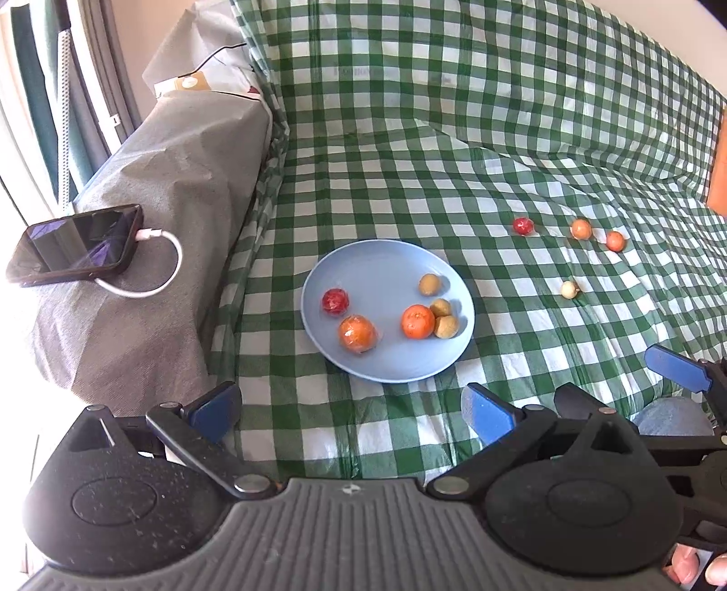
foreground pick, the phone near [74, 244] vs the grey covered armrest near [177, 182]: The phone.
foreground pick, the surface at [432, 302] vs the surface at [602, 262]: The surface at [432, 302].
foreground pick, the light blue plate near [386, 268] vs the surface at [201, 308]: The surface at [201, 308].
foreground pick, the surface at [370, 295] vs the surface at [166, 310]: The surface at [166, 310].
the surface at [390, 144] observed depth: 602 mm.
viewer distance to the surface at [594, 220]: 523 mm.
